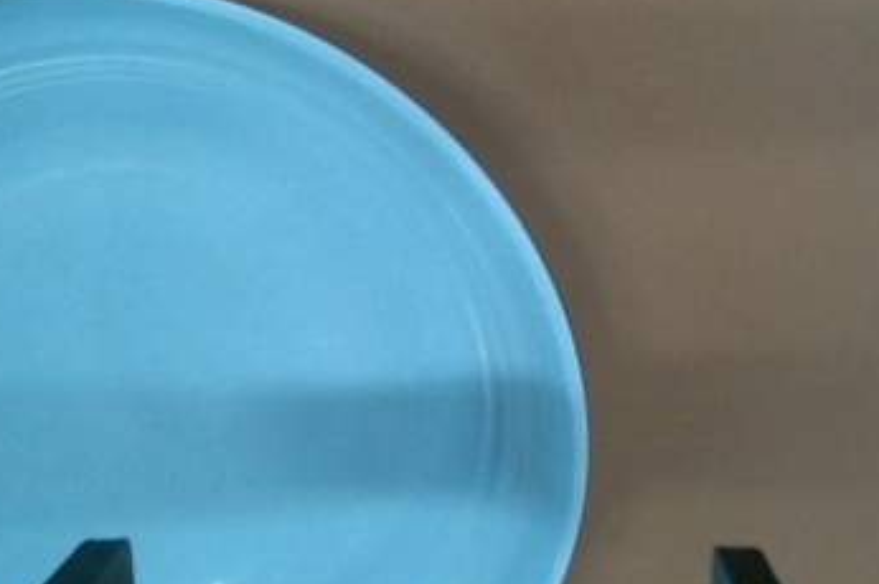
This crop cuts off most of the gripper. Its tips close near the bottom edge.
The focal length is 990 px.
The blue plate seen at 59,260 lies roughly 11 centimetres from the fingertips.
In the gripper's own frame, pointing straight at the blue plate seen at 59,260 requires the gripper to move up.
